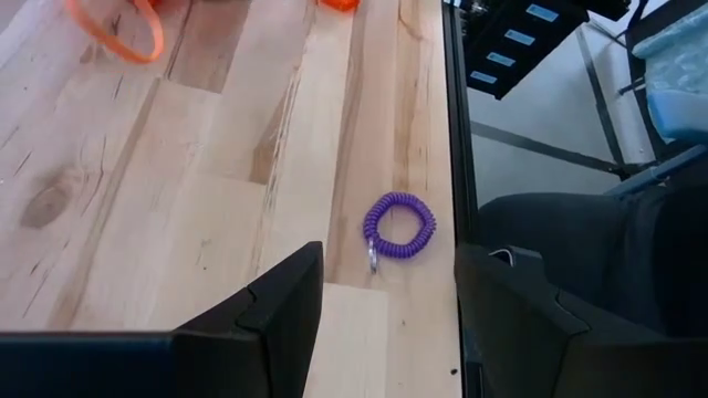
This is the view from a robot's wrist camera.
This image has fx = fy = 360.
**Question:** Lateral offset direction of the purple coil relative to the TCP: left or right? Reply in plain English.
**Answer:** Right.

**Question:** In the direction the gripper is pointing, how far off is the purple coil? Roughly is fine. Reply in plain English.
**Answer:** Roughly 11 cm.

